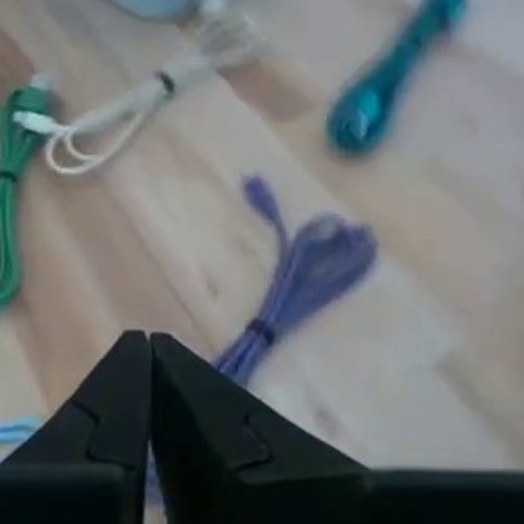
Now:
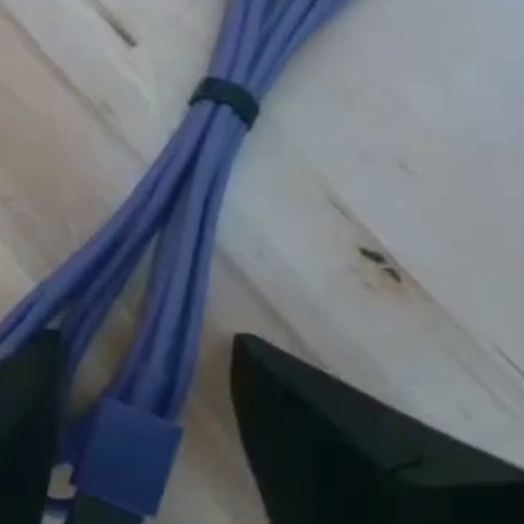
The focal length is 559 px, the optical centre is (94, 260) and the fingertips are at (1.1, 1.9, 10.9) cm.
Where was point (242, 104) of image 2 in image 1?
[269, 334]
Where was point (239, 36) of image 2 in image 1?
[274, 303]
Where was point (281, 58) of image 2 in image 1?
[293, 318]
